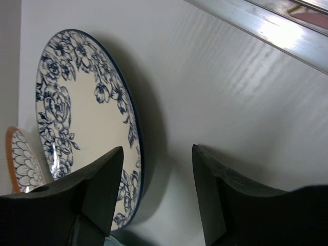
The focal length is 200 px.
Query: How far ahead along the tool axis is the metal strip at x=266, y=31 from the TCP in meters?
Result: Still 0.030 m.
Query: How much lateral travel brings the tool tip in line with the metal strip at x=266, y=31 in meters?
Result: Roughly 0.062 m right.
